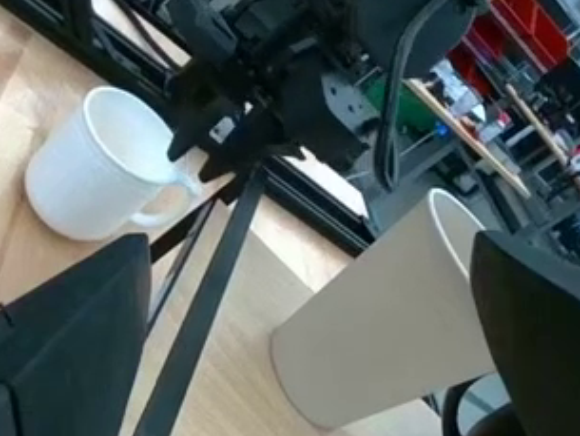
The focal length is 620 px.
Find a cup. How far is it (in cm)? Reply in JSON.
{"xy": [101, 170], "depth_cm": 42.2}
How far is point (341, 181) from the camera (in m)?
0.922
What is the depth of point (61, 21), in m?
0.594
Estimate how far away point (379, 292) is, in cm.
25.9
